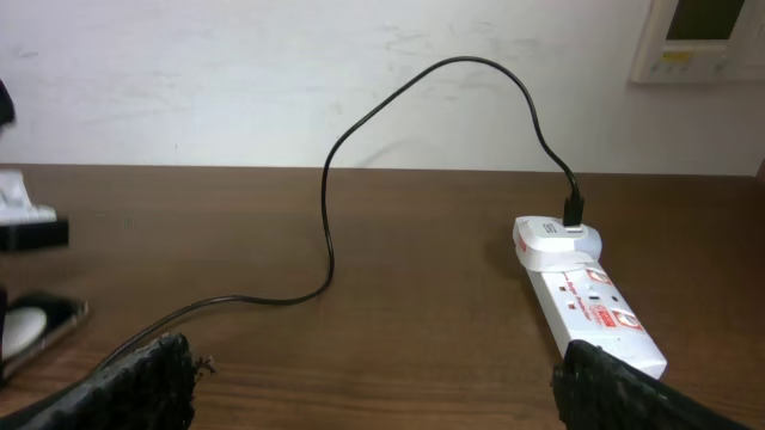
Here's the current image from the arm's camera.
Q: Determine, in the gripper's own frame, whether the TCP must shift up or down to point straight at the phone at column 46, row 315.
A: Down.
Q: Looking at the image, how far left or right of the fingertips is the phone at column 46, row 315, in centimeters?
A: Left 28.3 centimeters.
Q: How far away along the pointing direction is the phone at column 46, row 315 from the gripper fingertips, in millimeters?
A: 186 millimeters.
